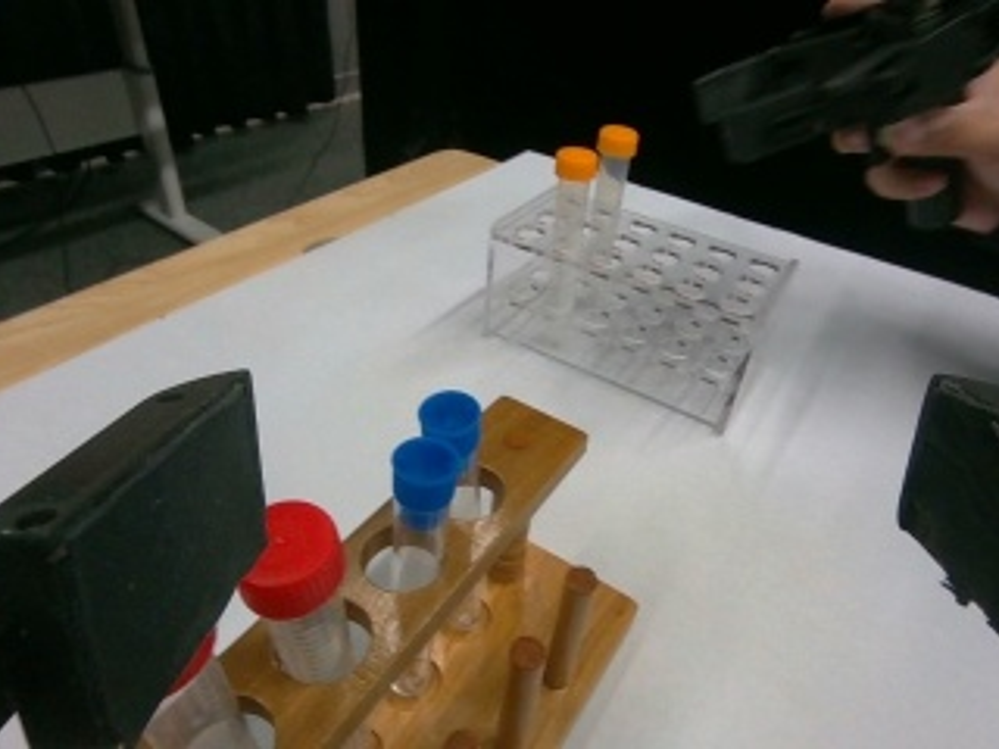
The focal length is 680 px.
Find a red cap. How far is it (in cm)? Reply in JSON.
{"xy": [291, 585], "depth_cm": 12.4}
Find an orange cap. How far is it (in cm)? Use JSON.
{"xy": [575, 160], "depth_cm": 33.6}
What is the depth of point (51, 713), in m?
0.059
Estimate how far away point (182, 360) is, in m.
0.378
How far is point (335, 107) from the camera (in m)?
2.632
